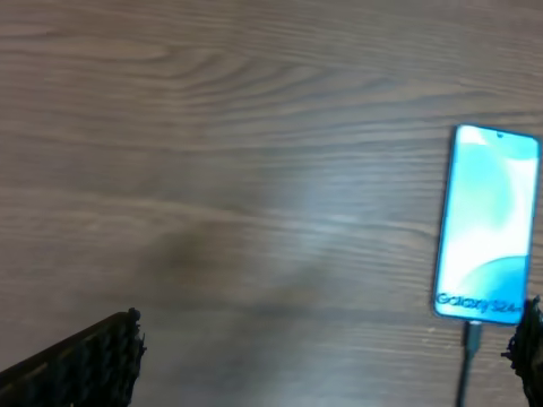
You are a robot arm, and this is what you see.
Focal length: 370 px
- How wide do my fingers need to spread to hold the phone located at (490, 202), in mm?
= 76
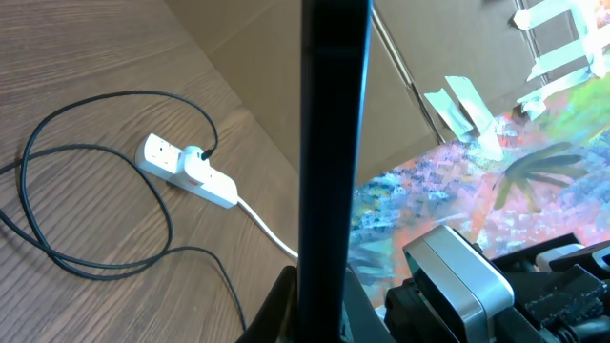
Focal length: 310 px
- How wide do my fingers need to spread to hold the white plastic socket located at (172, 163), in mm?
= 70
